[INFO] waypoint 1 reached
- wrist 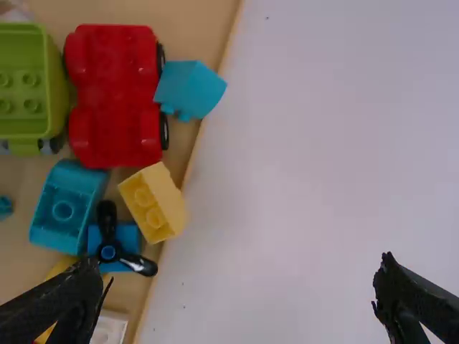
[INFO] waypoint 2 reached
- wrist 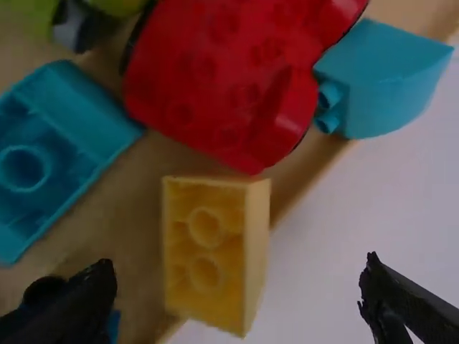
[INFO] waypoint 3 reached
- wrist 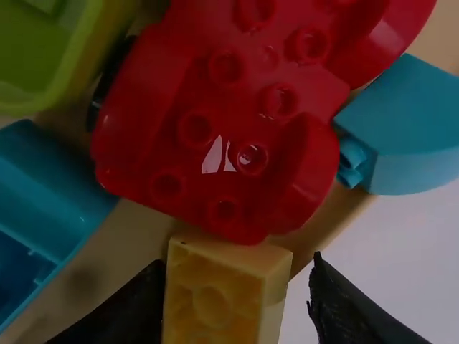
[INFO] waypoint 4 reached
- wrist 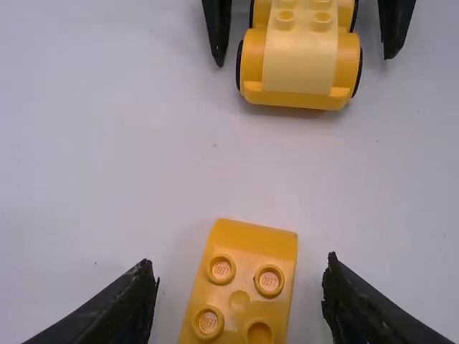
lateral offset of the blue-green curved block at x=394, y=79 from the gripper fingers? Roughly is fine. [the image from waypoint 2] Right: 2 in
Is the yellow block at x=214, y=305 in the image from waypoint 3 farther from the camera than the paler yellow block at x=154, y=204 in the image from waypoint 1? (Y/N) N
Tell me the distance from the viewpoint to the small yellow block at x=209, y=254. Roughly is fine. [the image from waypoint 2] 4 in
